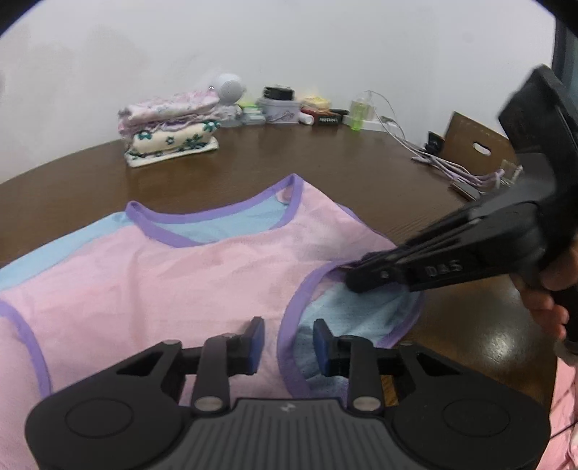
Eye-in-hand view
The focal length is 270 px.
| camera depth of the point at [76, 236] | 0.207m |
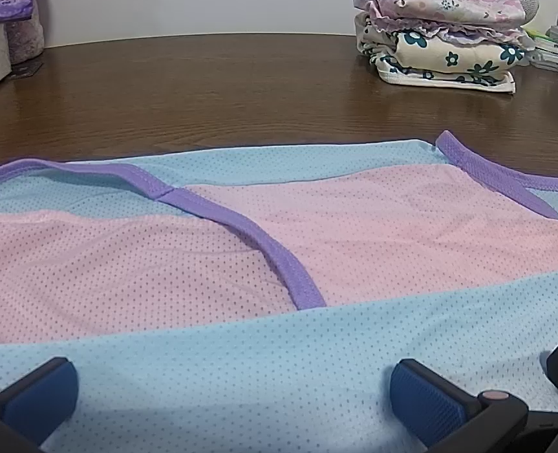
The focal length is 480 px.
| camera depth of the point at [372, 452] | 0.133m |
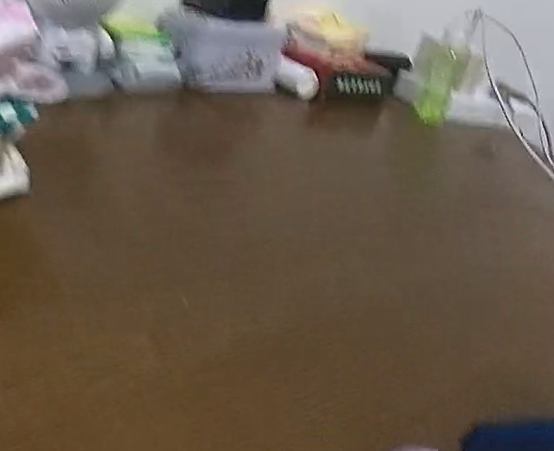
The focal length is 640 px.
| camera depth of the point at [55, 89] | 0.333m |
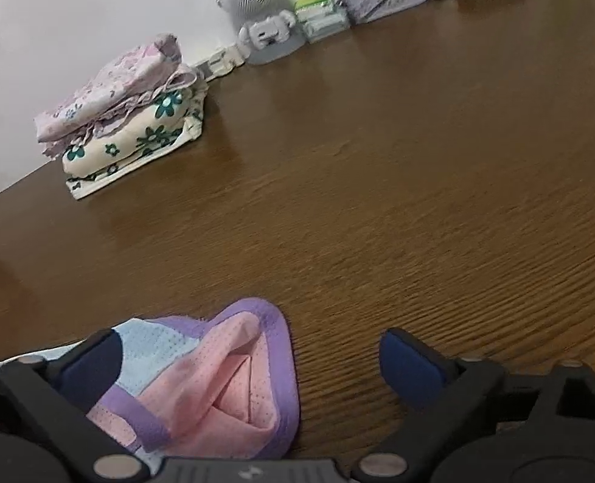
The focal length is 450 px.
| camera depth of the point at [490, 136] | 0.256m |
